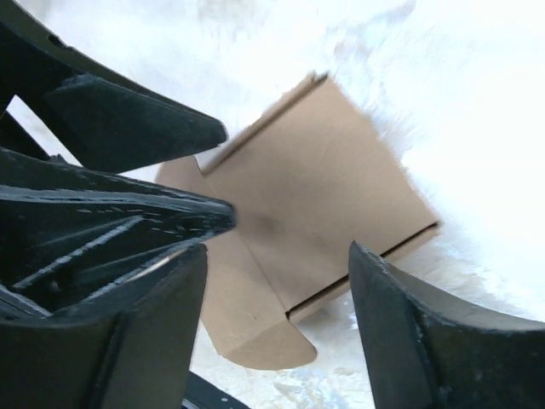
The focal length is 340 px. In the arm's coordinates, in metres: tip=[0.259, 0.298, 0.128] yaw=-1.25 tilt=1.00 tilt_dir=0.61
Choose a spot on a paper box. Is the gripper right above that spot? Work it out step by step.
Paper box: pixel (312, 183)
Going straight down, the gripper lands at: (312, 245)
Offset right in the picture: about 0.001 m
Offset up in the picture: about 0.035 m
Picture right, in the arm's axes = (cos(yaw), sin(yaw)) = (cos(-1.25), sin(-1.25)) = (0.315, -0.949)
Picture up, in the arm's axes = (-sin(yaw), cos(yaw)) = (0.949, 0.315)
Move = offset right * picture right + offset up * picture up = 0.001 * (0.315, -0.949) + 0.035 * (0.949, 0.315) = (0.034, 0.010) m
Target = tip + move = (0.259, 0.298) + (0.034, 0.010) = (0.293, 0.308) m
Length of the move = sqrt(0.034^2 + 0.010^2) = 0.035 m
Lined up (within 0.02 m)? 0.035 >= 0.02, so no
